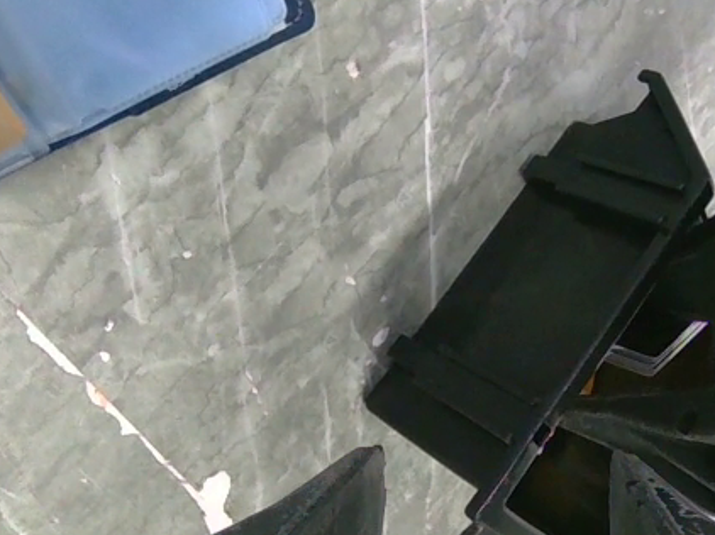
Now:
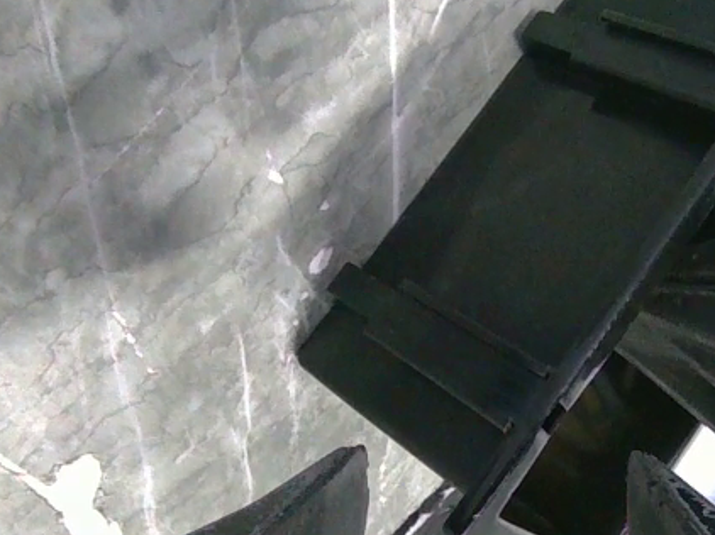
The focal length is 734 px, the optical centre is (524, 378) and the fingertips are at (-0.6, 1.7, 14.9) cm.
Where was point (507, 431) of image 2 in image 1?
[508, 443]
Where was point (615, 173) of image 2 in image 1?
[589, 266]
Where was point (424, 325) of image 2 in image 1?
[455, 376]
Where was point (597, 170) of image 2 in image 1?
[577, 264]
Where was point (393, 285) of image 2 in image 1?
[435, 349]
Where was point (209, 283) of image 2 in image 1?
[305, 353]
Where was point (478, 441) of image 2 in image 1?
[490, 453]
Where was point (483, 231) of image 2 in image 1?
[498, 310]
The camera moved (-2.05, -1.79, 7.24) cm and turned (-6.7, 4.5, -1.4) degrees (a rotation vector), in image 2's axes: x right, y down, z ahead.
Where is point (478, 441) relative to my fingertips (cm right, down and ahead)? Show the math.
Match in image 1: (490, 453)
Lens distortion: small
With the camera's turn undone = (490, 453) rotated by (6.7, -4.5, 1.4) degrees = (431, 366)
Shift in y = 366 - 441 = -75 px
Pixels from centre = 366 - 378 = -12 px
Depth = (focal length * move down - pixels from centre * move ahead) / shift = (734 * (-1.79) - (-12) * 7.24) / (-75) = (-1313.86 - (-86.88)) / (-75) = -1226.98 / (-75) = 16.4 cm
Right of the camera = (x - centre x) * depth / focal length = (478 - 524) * 16.4 / 734 = -1.0 cm
Down from the camera = (y - centre y) * depth / focal length = (441 - 378) * 16.4 / 734 = 1.4 cm
From the fingertips = (right, down, depth) - fingertips = (-1.0, 1.4, 16.4) - (-0.6, 1.7, 14.9) = (-0.4, -0.3, 1.5) cm
Would closing now pinch that exact spot? maybe
